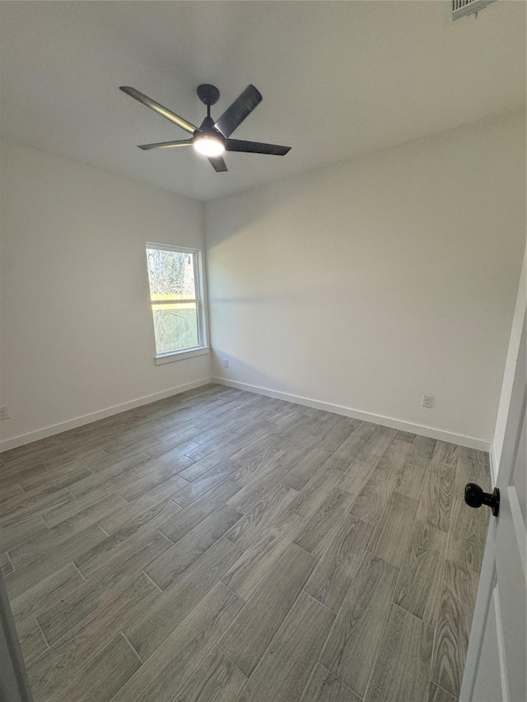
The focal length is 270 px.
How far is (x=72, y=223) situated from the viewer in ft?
9.13

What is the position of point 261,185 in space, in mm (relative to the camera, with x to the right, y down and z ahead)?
(-25, -2037, 3359)

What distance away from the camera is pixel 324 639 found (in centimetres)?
112

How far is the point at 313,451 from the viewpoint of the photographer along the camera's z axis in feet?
8.04

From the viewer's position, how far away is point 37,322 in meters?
2.64

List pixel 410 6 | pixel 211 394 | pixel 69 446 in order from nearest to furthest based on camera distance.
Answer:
pixel 410 6 → pixel 69 446 → pixel 211 394

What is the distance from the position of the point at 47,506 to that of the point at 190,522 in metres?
1.03

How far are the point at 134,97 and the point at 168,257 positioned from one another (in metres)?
2.44

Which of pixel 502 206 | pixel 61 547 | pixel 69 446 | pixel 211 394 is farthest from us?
pixel 211 394

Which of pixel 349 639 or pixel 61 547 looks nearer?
pixel 349 639

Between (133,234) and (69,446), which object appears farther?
(133,234)

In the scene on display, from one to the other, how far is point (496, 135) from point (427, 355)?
1.78 meters

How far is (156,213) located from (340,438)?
3436 mm

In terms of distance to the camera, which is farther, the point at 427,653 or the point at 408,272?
the point at 408,272

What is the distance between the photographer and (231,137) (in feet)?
7.91

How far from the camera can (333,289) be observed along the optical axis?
304 centimetres

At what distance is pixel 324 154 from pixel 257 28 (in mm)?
1385

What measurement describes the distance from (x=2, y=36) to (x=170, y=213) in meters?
2.20

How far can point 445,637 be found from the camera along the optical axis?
44.1 inches

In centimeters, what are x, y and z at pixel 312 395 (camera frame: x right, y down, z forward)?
(61, 55, 339)

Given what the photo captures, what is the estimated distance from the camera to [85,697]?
3.15ft

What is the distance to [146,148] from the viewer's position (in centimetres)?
191

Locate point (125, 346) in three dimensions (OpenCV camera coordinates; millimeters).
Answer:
(-1697, -61, 3357)
